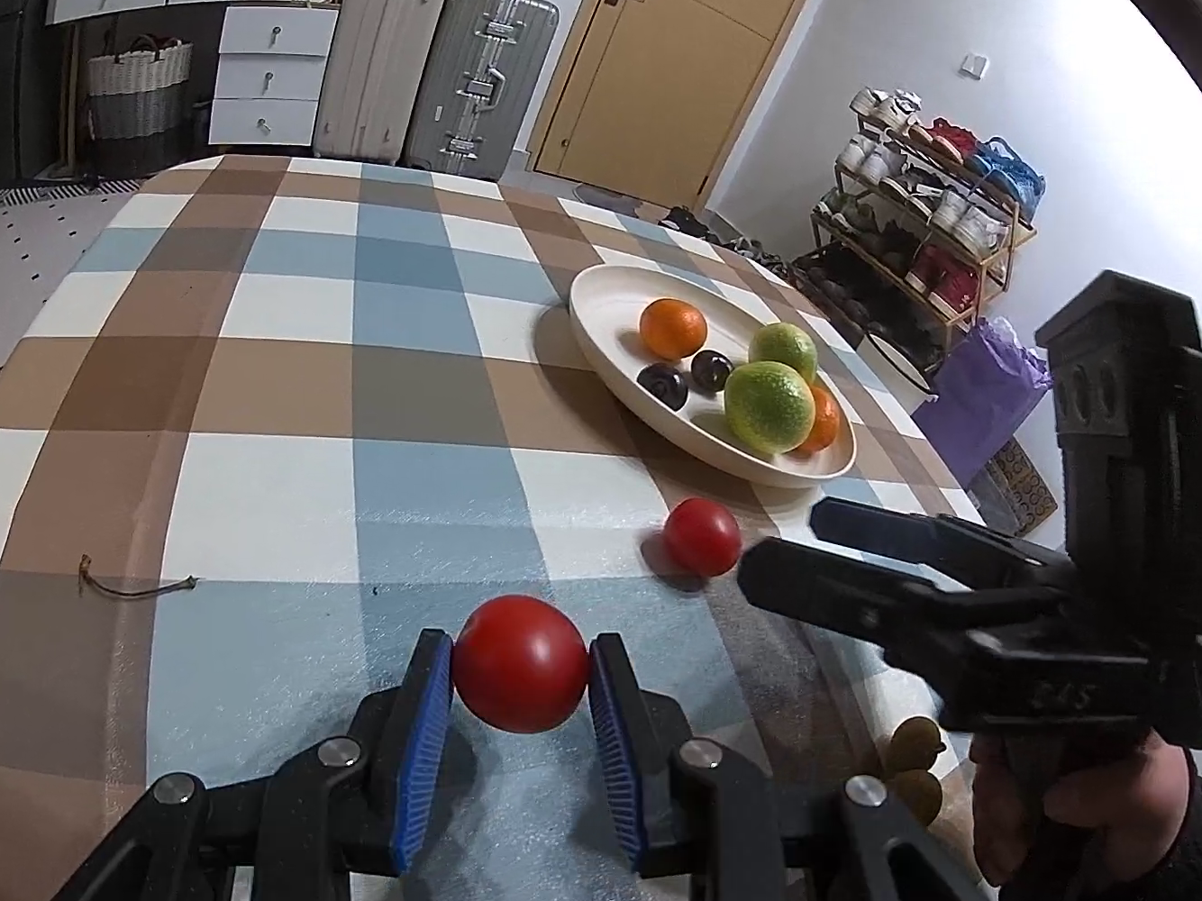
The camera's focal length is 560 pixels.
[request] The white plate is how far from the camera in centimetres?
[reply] 33.6
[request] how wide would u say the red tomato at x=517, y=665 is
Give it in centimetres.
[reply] 2.9
